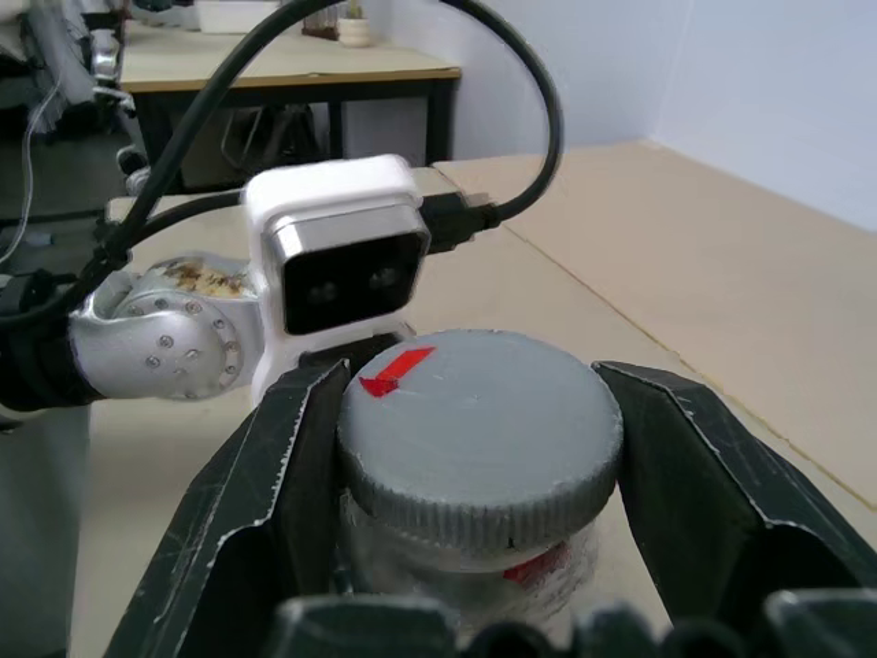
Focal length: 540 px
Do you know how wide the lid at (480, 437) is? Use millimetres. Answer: 43 mm, roughly.
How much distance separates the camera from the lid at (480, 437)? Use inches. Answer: Looks like 3.3 in.
